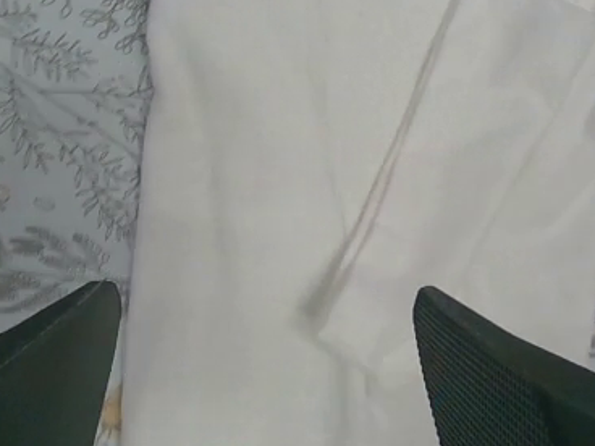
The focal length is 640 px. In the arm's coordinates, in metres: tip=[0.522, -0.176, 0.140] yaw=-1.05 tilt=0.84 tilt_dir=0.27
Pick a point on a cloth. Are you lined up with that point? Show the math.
Cloth: pixel (396, 15)
Going straight down, the gripper lands at: (189, 245)
Gap right in the image ≈ 0.091 m
Gap up in the image ≈ 0.101 m
Image right, in the arm's axes = (cos(yaw), sin(yaw)) = (cos(-1.05), sin(-1.05)) = (0.498, -0.867)
Image up, in the arm's axes = (-sin(yaw), cos(yaw)) = (0.867, 0.498)
Move = gap right × image right + gap up × image up = 0.091 × (0.498, -0.867) + 0.101 × (0.867, 0.498) = (0.133, -0.029) m
New position = tip + move = (0.522, -0.176) + (0.133, -0.029) = (0.655, -0.205) m
Distance to move = √(0.133² + (-0.029)²) = 0.136 m
Lined up (within 0.02 m)? 0.136 ≥ 0.02, so no
